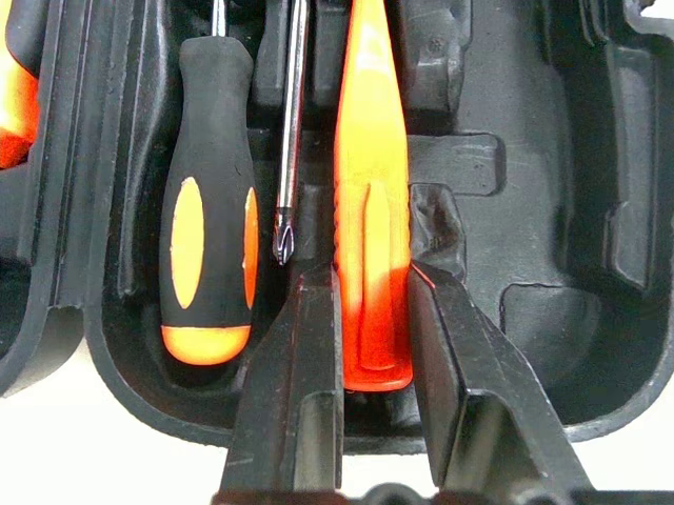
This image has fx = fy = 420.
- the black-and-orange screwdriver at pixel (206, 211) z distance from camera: 0.10 m.
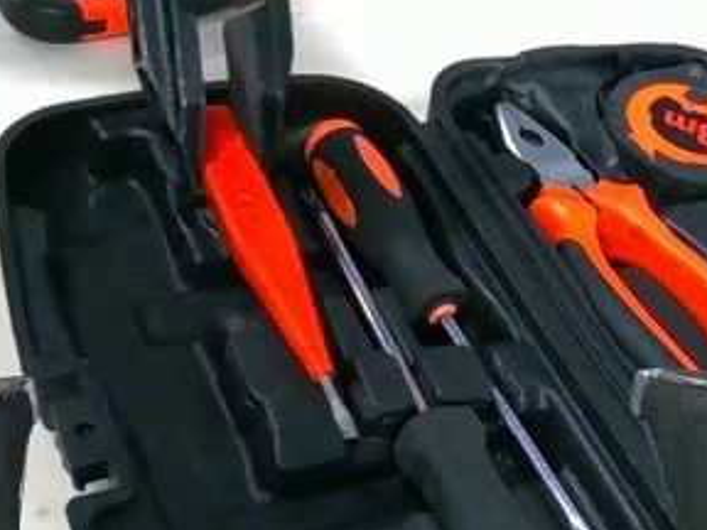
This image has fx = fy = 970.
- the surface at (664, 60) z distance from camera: 0.37 m.
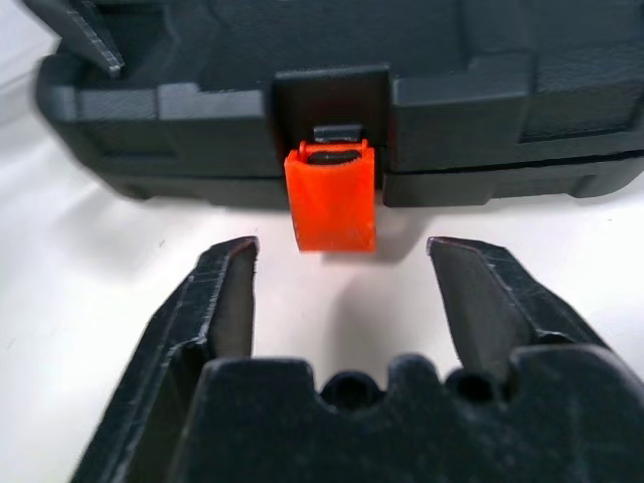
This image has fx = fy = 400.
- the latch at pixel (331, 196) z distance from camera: 0.12 m.
